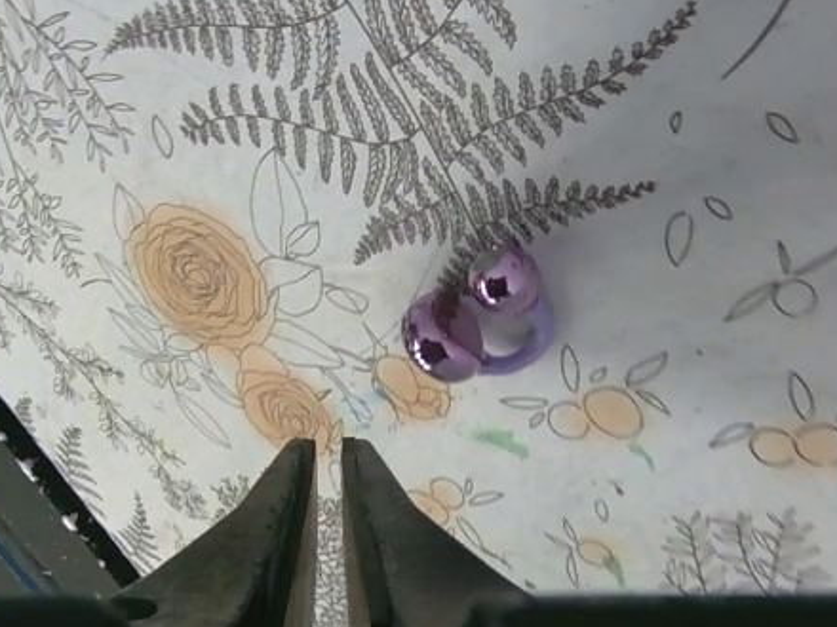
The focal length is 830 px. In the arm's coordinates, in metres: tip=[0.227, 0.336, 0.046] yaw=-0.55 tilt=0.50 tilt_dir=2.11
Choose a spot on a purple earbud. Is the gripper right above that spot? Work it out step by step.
Purple earbud: pixel (451, 356)
Where the gripper would land: (411, 338)
Offset right in the picture: about 0.013 m
Offset up in the picture: about 0.011 m, after correcting for the viewing angle (in raw pixels, the point is below the landing spot)
Picture right, in the arm's axes = (cos(yaw), sin(yaw)) = (cos(-0.55), sin(-0.55)) = (0.853, -0.523)
Picture up, in the arm's axes = (-sin(yaw), cos(yaw)) = (0.523, 0.853)
Move = offset right * picture right + offset up * picture up = 0.013 * (0.853, -0.523) + 0.011 * (0.523, 0.853) = (0.017, 0.003) m
Goal = tip + move = (0.227, 0.336) + (0.017, 0.003) = (0.244, 0.339) m
Distance to move = sqrt(0.017^2 + 0.003^2) = 0.017 m
Lined up (within 0.02 m)? 0.017 < 0.02, so yes
